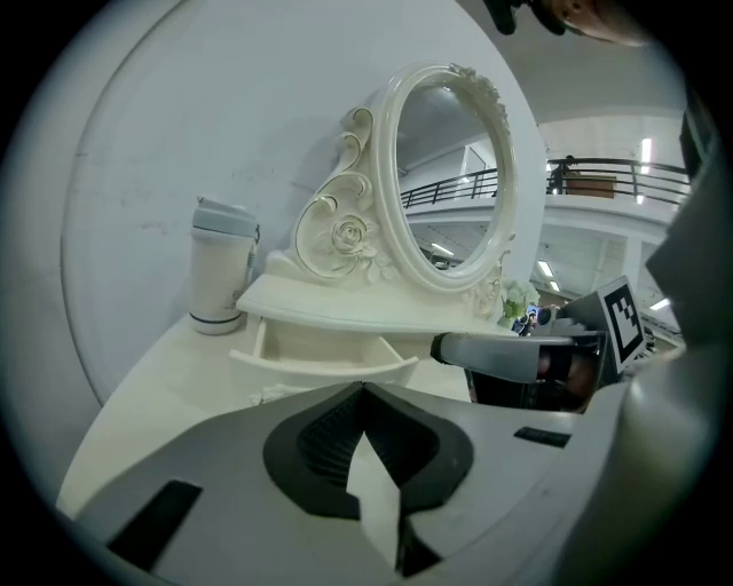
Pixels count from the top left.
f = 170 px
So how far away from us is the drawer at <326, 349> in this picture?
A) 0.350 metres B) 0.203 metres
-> B
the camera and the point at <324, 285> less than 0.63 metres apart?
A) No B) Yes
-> B
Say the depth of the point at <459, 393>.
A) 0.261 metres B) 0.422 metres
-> A
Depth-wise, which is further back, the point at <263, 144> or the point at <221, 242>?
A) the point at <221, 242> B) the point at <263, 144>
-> B
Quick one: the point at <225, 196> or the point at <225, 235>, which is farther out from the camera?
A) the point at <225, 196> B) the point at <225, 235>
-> A
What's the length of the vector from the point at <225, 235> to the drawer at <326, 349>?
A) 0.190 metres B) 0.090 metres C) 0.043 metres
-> A
